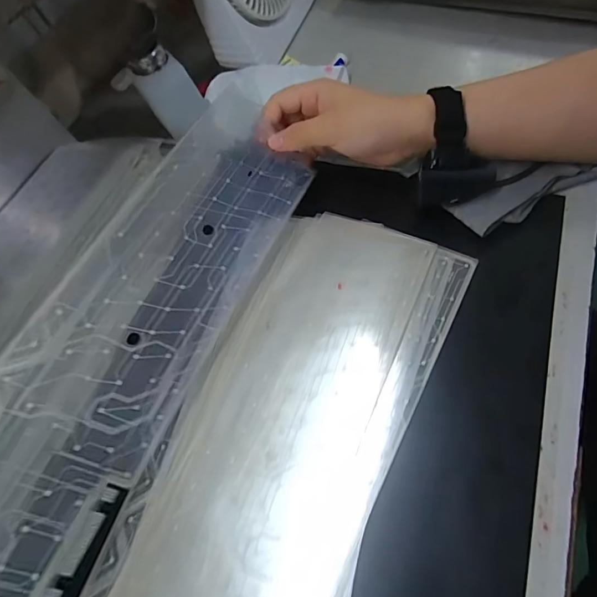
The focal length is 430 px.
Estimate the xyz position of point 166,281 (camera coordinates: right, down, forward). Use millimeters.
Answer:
(-95, -17, 347)

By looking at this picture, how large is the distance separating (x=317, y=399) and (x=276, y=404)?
31 millimetres

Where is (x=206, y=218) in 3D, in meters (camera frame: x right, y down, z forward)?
(-0.070, -0.067, 0.355)

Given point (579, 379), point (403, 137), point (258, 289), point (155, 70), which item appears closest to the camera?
point (579, 379)

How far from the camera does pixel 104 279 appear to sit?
0.330 metres

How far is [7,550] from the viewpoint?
0.307m

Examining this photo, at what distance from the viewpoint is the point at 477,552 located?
275mm

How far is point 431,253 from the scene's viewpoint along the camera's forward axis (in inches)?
14.00

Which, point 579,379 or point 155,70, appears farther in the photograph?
point 155,70

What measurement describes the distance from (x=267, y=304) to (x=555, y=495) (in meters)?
0.243

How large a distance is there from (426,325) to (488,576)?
0.155 metres

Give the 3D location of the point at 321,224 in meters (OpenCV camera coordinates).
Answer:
(0.023, -0.070, 0.396)

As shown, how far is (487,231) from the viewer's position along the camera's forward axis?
336 millimetres

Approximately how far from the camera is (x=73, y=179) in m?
0.446

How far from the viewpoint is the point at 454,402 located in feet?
1.021

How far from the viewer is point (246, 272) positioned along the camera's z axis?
37.5 centimetres

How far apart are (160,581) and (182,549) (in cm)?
1.9

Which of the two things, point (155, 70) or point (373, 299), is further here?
point (155, 70)

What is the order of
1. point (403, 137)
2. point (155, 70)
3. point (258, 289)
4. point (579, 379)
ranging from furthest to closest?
point (155, 70), point (258, 289), point (403, 137), point (579, 379)

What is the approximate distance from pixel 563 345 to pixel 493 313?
5.4 cm

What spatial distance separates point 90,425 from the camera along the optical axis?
0.330 meters

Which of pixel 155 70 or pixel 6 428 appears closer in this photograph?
pixel 6 428

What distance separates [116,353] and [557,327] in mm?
318
